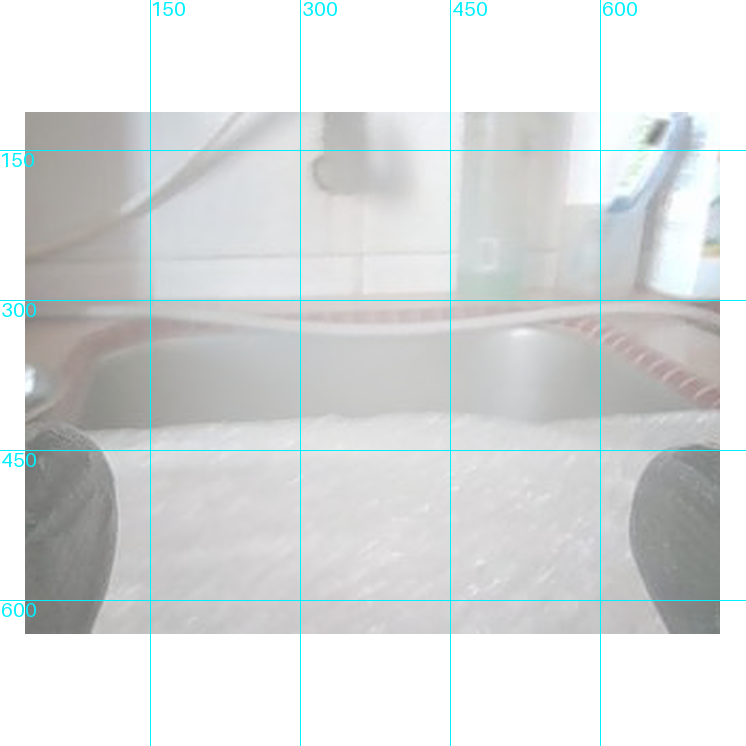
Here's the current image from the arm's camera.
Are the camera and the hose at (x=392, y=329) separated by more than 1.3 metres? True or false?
False
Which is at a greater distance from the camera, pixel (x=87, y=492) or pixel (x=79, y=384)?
pixel (x=79, y=384)
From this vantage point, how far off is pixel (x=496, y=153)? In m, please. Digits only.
0.725
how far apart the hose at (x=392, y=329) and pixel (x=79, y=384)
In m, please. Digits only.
0.260
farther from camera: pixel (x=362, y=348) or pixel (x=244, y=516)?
pixel (x=362, y=348)
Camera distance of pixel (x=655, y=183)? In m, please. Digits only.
0.738
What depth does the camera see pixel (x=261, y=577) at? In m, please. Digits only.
0.279
